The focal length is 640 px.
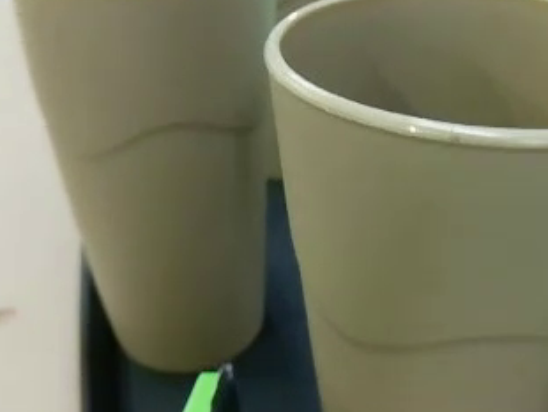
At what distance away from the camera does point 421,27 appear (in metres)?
0.15

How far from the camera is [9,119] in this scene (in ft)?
1.48

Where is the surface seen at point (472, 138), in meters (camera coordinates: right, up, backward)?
(0.027, 0.009, -0.085)

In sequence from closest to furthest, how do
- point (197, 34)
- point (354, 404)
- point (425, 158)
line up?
point (425, 158) → point (354, 404) → point (197, 34)

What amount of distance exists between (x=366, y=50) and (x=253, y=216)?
9.6 centimetres

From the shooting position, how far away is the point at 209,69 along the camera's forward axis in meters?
0.18

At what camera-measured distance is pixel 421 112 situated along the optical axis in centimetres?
15.8

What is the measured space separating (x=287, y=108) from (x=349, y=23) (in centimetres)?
4.3

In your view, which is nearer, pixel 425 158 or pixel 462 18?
pixel 425 158

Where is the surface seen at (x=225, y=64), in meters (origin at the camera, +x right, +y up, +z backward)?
(-0.014, 0.040, -0.179)

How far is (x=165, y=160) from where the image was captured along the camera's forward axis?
18.9 centimetres

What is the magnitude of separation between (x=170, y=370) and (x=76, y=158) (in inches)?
4.06

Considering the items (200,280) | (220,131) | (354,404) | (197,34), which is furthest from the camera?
(200,280)

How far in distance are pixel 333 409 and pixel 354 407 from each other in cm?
1.3

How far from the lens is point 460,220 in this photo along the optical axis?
94 millimetres

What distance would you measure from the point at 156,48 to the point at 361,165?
3.51 inches

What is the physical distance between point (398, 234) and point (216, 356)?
0.551ft

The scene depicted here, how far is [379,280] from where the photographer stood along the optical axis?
0.360ft

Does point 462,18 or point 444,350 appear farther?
point 462,18

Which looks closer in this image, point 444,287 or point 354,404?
point 444,287

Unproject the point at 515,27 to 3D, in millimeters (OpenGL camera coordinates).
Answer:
(58, 43, -144)

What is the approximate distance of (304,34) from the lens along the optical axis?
5.02 inches

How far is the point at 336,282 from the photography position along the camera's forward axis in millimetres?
120
